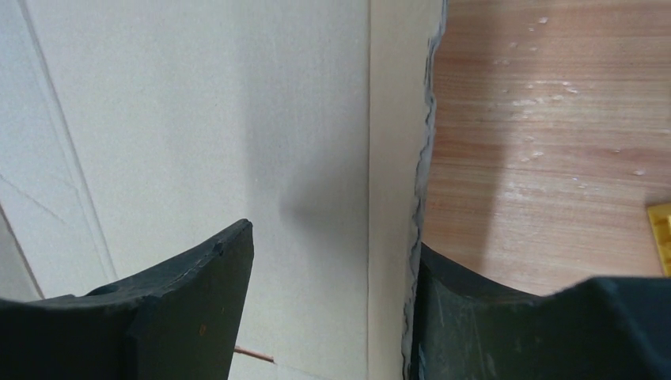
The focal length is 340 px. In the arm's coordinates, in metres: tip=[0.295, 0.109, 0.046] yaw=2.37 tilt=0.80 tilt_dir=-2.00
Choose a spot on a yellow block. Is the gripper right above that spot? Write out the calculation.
Yellow block: pixel (657, 211)
Spot straight below the gripper: (338, 216)
Error right in the image ≈ 0.131 m
Error up in the image ≈ 0.010 m
Image right, in the arm's axes = (cos(yaw), sin(yaw)) = (cos(2.37), sin(2.37)) = (-0.717, 0.697)
Image up, in the arm's axes = (-sin(yaw), cos(yaw)) = (-0.697, -0.717)
Move = error right × image right + error up × image up = 0.131 × (-0.717, 0.697) + 0.010 × (-0.697, -0.717) = (-0.101, 0.084) m
New position = tip + move = (0.295, 0.109) + (-0.101, 0.084) = (0.194, 0.193) m
Length of the move = √((-0.101)² + 0.084²) = 0.131 m
Lined up (within 0.02 m)? 0.131 ≥ 0.02, so no
